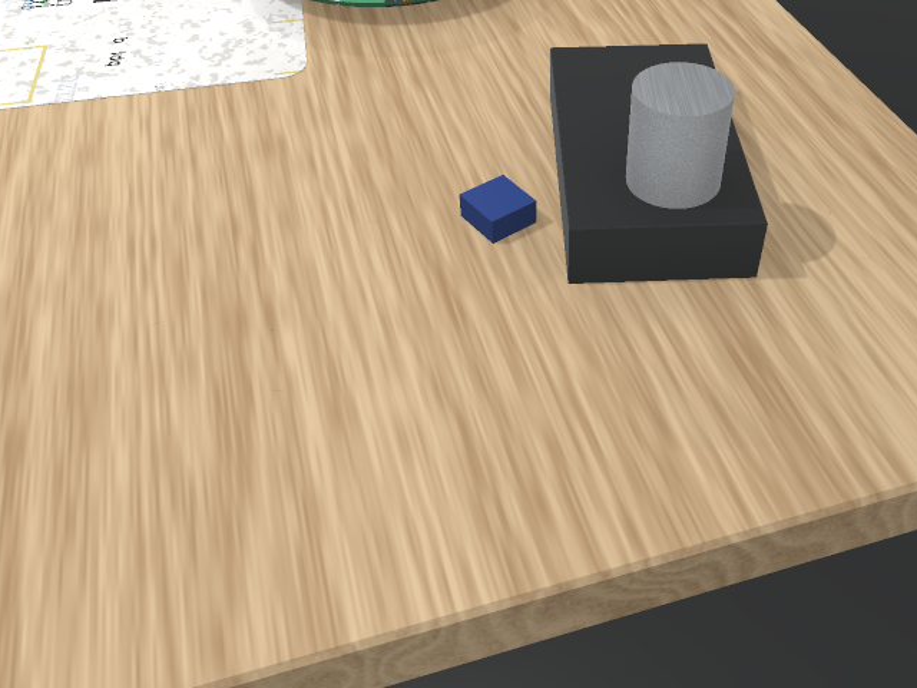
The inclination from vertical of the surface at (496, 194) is 90 degrees.
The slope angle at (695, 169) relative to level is 90 degrees.
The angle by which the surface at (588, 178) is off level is 0 degrees.
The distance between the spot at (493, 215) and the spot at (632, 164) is 6cm.
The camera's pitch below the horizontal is 45 degrees.
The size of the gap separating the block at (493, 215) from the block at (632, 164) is 1cm.
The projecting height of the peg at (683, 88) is 4cm.
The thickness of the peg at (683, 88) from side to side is 4cm.
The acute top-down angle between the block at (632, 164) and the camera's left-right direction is 89 degrees.
